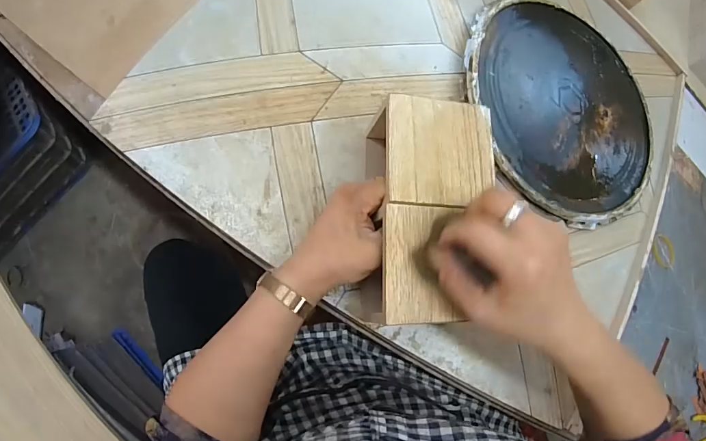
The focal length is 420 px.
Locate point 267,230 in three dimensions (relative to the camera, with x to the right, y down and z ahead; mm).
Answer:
(-76, 9, 368)

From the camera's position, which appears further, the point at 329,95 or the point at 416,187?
the point at 329,95

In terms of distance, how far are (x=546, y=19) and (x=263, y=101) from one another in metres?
0.374

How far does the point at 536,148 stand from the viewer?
1.390 feet

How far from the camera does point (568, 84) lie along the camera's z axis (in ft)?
1.486

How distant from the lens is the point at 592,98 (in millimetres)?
459

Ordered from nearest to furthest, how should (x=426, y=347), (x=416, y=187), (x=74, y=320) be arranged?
1. (x=416, y=187)
2. (x=426, y=347)
3. (x=74, y=320)

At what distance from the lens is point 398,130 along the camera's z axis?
0.311 meters

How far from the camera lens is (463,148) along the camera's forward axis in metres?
0.320

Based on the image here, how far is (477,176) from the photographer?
317 millimetres

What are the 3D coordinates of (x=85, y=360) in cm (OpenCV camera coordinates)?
(-50.9, 26.8, 64.8)

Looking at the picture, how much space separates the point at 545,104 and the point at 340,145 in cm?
24.6

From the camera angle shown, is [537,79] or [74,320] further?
[74,320]

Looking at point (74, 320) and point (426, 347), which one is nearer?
point (426, 347)

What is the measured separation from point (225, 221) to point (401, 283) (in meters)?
0.168

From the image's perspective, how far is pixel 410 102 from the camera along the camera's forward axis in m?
0.317

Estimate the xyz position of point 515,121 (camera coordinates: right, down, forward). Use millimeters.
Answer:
(175, -107, 423)

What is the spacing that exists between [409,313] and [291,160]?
17.8 centimetres

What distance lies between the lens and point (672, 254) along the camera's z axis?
456 mm

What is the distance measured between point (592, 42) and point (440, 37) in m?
0.234

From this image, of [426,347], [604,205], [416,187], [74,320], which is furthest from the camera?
[74,320]

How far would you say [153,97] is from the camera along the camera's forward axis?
36.7 centimetres

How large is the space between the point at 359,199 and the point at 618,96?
1.365 ft
